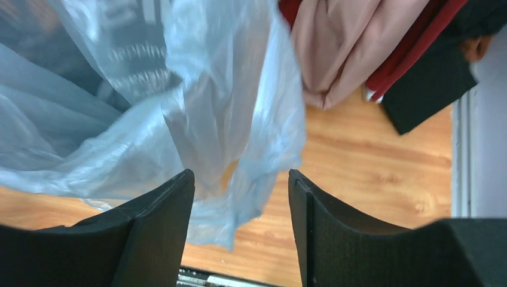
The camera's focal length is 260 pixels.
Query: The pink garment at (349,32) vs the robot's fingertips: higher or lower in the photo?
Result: Higher
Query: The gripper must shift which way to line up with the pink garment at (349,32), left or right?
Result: Right
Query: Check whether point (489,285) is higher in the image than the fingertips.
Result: No
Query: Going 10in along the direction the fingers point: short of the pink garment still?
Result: No
